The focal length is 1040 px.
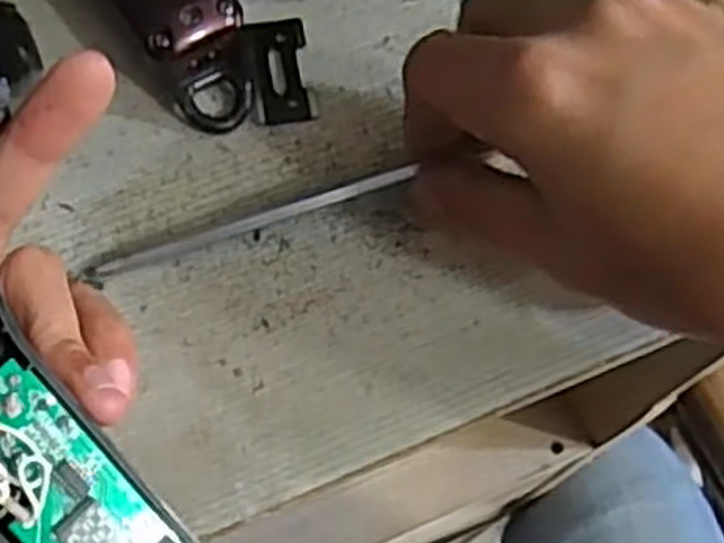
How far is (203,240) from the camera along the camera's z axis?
1.096 ft

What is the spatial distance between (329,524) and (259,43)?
0.302 meters

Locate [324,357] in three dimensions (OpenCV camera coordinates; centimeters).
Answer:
(-1.3, 2.7, 32.4)

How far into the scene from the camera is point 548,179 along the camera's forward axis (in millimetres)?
262

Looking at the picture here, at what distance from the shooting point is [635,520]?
2.341 ft

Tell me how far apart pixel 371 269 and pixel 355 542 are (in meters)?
0.278

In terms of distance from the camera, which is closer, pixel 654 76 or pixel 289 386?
pixel 654 76

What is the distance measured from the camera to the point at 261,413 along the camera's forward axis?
316 mm

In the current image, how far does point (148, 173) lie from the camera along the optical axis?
341 millimetres

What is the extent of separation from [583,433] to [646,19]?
388 mm

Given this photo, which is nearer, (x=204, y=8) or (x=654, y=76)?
(x=654, y=76)

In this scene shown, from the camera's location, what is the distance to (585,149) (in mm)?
253

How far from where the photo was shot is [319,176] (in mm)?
346

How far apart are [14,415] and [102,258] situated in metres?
0.093

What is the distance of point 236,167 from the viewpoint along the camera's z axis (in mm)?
345

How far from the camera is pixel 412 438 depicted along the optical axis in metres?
0.318

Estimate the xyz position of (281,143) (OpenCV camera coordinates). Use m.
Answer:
(-0.028, -0.043, 0.349)

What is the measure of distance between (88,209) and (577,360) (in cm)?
16.2

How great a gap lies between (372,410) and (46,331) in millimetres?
106

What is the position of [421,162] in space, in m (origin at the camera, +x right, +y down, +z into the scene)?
(0.017, -0.034, 0.330)
